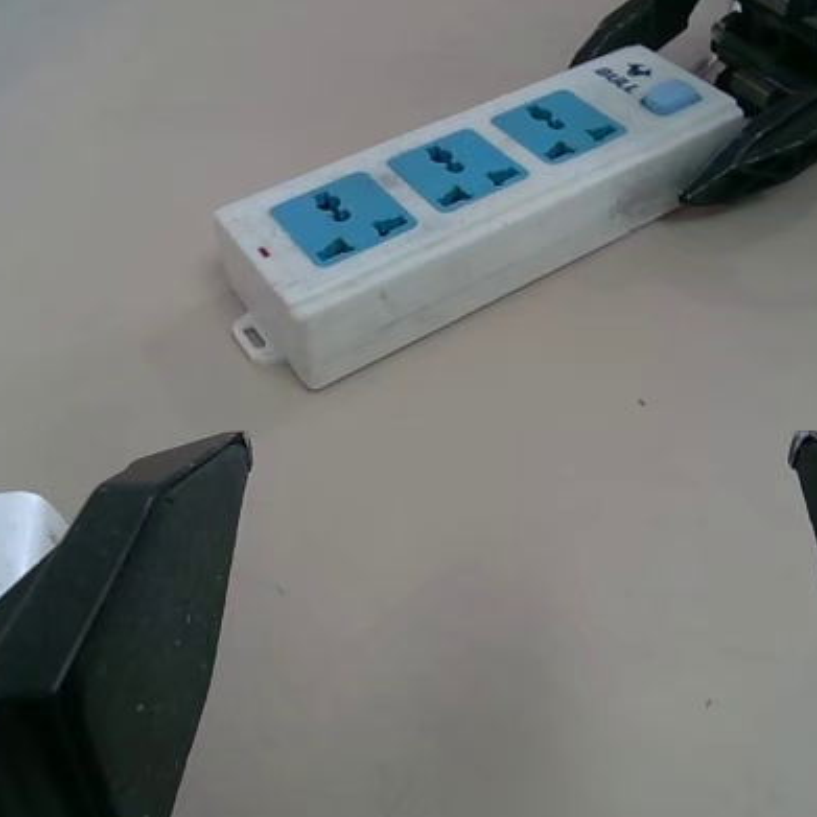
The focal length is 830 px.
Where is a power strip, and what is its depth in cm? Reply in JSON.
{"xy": [383, 245], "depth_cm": 23.1}
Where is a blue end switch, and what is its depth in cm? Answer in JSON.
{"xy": [349, 214], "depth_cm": 23.9}
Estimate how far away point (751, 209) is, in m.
0.293
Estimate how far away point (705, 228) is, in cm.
28.8
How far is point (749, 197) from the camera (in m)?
0.298
